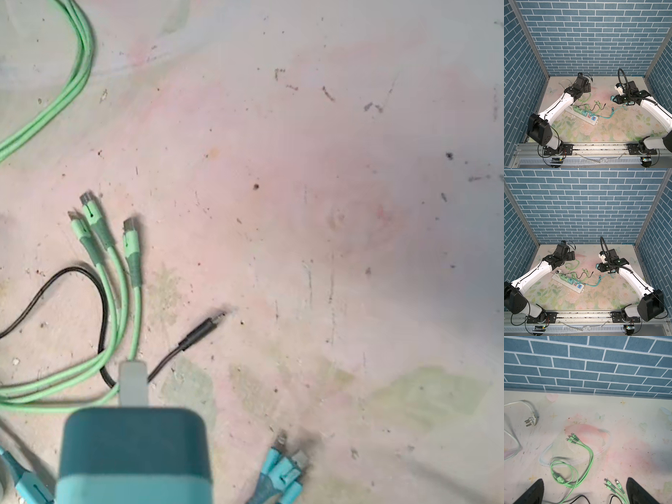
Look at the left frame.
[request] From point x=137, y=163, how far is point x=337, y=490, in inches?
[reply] About 8.2 in.
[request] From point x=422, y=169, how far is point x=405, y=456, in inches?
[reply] About 5.4 in.
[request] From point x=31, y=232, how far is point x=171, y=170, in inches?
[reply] About 3.9 in.
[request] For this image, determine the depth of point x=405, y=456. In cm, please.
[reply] About 25.7 cm.
